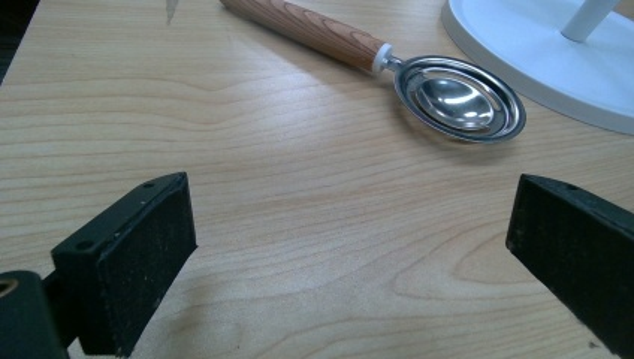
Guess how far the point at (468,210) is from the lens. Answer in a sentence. The point at (468,210) sits about 0.145 meters away.
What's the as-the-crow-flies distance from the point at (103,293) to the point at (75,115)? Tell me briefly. 0.121 meters or so.
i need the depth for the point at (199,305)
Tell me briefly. Around 0.103 meters.
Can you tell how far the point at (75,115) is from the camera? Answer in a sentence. The depth is 0.142 meters.
